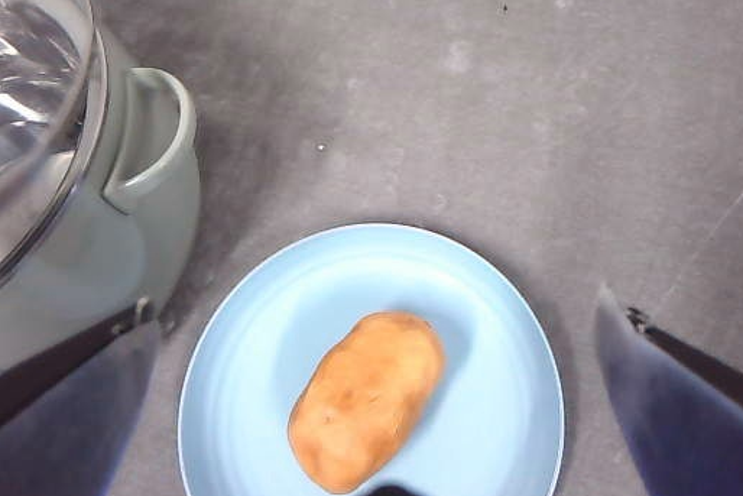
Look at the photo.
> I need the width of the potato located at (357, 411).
5.3 centimeters.
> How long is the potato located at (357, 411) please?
9.0 centimeters.
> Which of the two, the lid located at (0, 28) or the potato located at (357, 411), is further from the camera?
The lid.
